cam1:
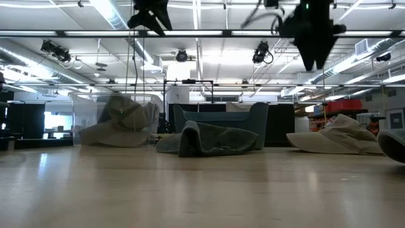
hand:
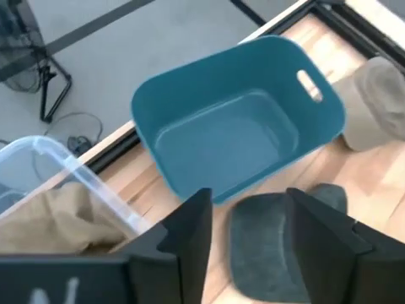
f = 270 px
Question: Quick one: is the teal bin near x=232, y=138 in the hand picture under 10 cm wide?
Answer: no

